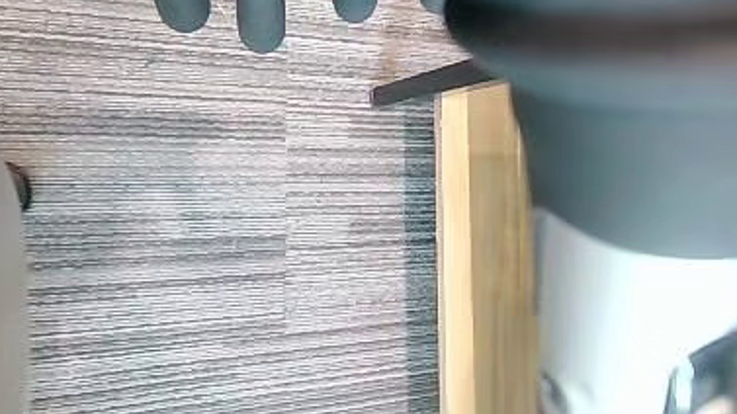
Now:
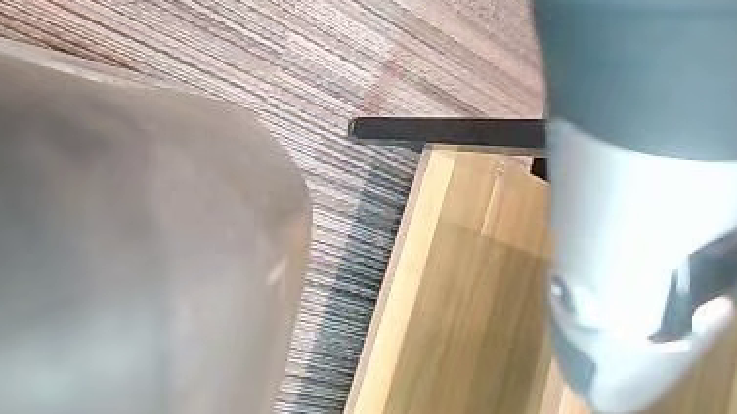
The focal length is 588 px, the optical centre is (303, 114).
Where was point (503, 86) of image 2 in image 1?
out of view
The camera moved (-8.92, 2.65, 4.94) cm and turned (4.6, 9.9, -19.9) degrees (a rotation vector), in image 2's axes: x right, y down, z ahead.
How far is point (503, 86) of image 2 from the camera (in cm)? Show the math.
Match in image 1: out of view, so can't triangulate
Depth by eye ≈ 72.3 cm
